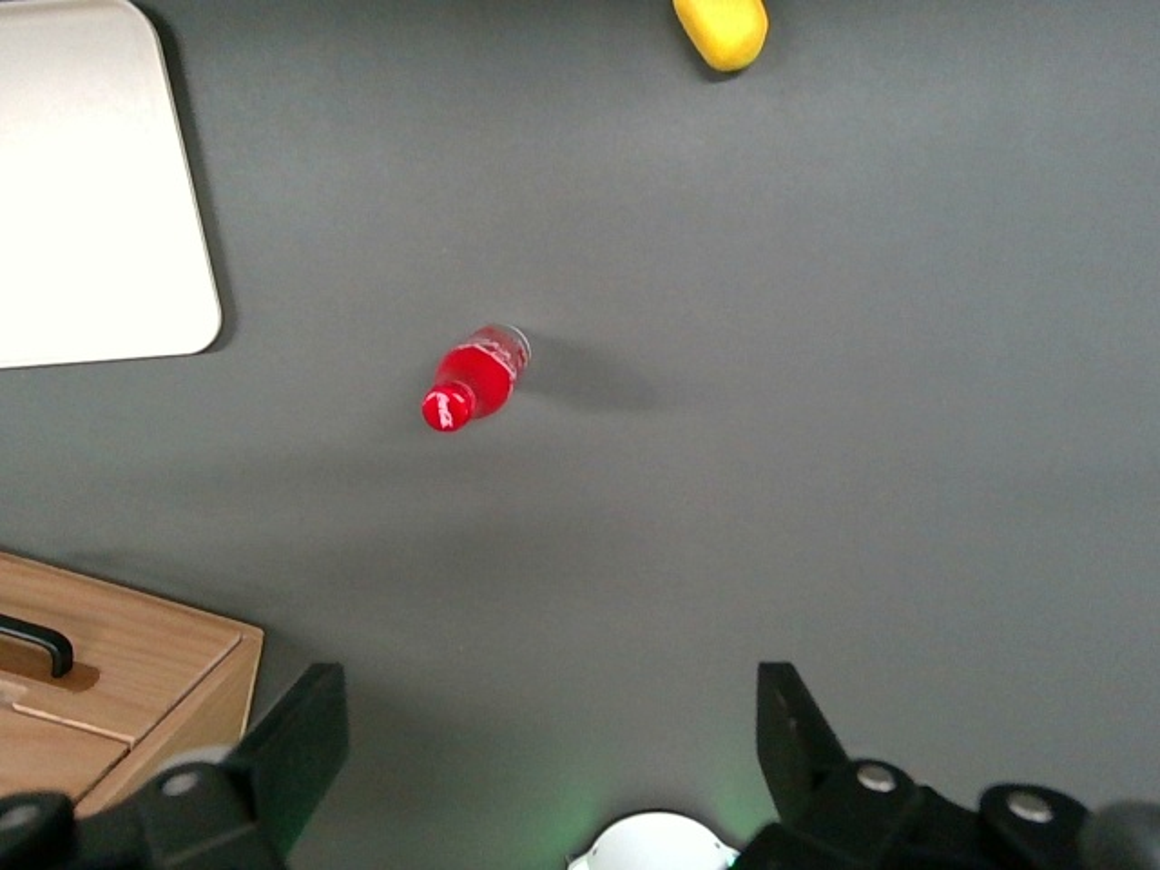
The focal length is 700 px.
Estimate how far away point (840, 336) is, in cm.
57.6
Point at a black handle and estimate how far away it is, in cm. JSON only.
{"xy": [29, 633], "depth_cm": 52.6}
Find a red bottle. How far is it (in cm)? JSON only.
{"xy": [477, 376], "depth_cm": 44.6}
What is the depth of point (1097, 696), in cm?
66.7
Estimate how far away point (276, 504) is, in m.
0.64
